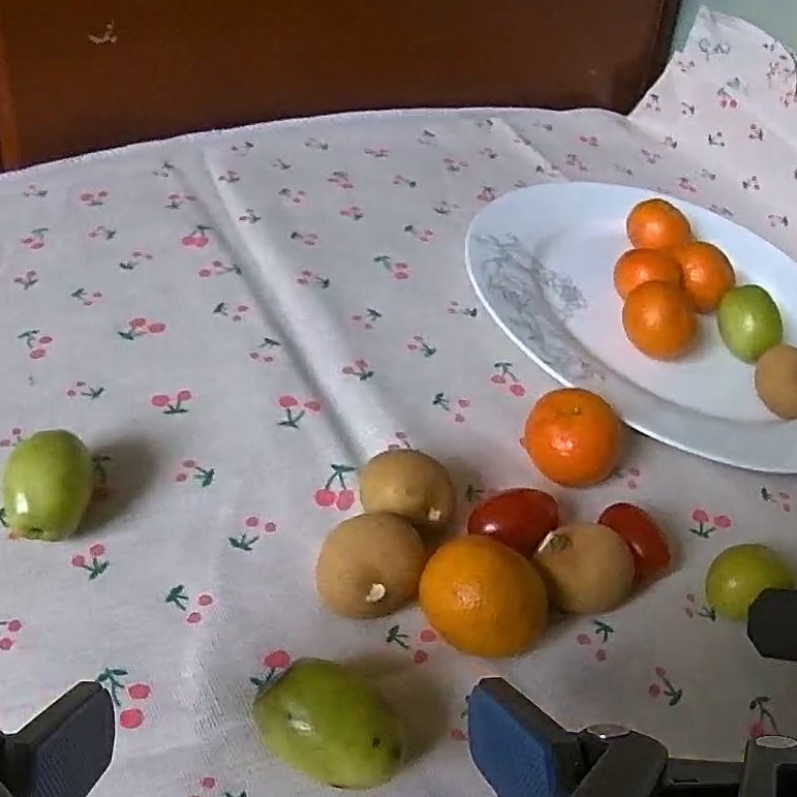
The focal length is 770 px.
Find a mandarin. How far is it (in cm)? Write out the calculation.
Pixel: (571, 437)
Endpoints: (564, 487), (582, 390)
Size in the image = √((582 - 564)² + (487 - 390)²) = 99 px
True size ≈ 3.2 cm
Distance from the camera = focal length · true size / size in the image = 770 · 3.2 / 99 = 24.9 cm
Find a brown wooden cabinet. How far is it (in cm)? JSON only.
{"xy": [314, 2], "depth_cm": 35.1}
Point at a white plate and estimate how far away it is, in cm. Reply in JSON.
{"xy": [522, 292], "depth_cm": 29.4}
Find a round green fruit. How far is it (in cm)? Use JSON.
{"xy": [747, 581], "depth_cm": 19.8}
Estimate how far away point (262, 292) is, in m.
0.304
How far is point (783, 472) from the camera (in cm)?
23.3
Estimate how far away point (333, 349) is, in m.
0.279
